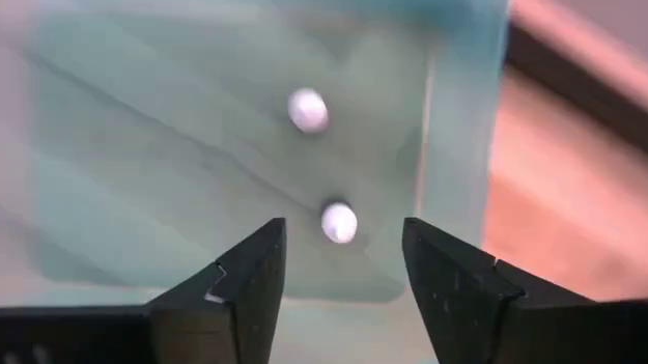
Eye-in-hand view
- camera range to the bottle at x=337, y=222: 0.171 m
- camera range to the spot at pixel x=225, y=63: 0.199 m
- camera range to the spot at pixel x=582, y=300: 0.062 m
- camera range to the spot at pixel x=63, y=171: 0.205 m
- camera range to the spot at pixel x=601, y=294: 0.213 m
